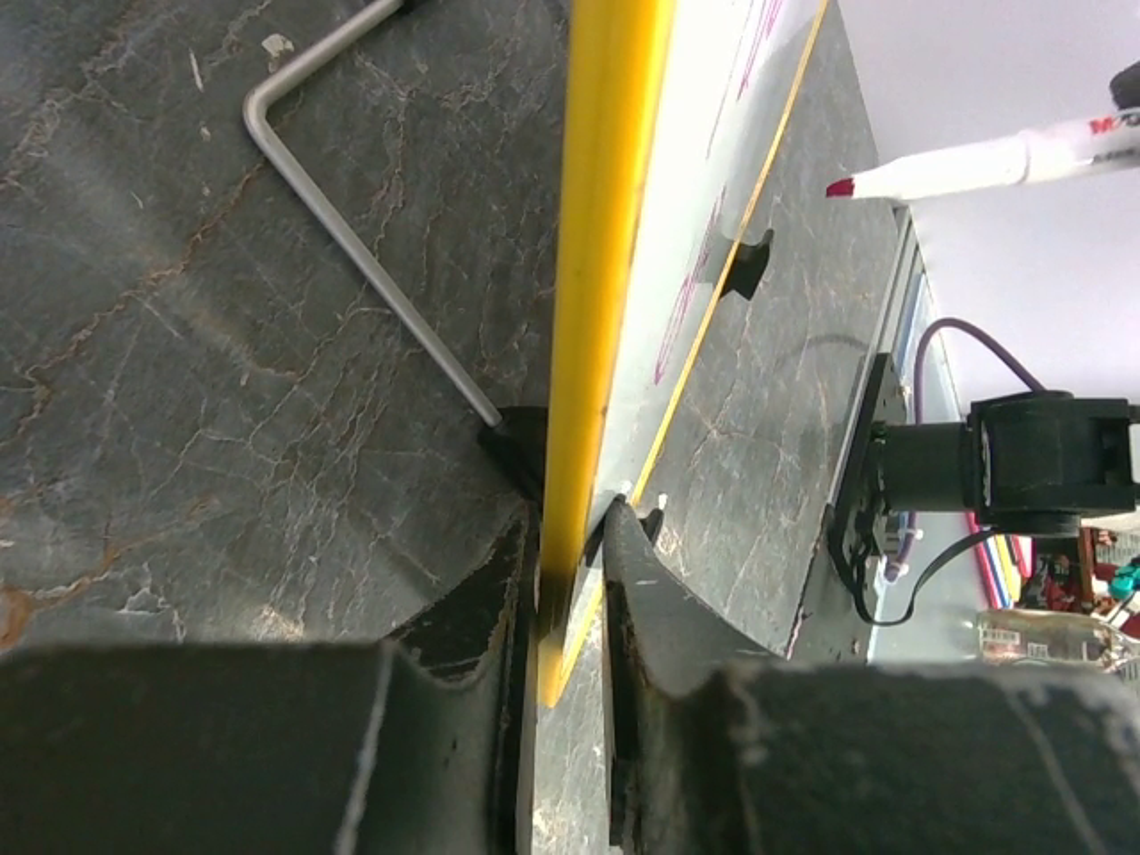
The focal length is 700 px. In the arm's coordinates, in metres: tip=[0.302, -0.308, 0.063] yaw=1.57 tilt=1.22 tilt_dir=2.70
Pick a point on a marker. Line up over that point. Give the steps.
Marker: pixel (1091, 146)
Going straight down, the gripper lands at: (404, 523)
Offset right in the image: about 0.029 m
Offset up in the image: about 0.063 m
Image right, in the arm's axes = (cos(yaw), sin(yaw)) = (cos(1.57), sin(1.57)) = (0.001, 1.000)
Image up, in the arm's axes = (-sin(yaw), cos(yaw)) = (-1.000, 0.001)
Move = offset right * image right + offset up * image up = 0.029 * (0.001, 1.000) + 0.063 * (-1.000, 0.001) = (-0.063, 0.029) m
Target = tip + move = (0.302, -0.308) + (-0.063, 0.029) = (0.239, -0.279) m
Distance to move = sqrt((-0.063)^2 + 0.029^2) = 0.069 m
Lined up already (within 0.02 m)? 0.069 >= 0.02, so no
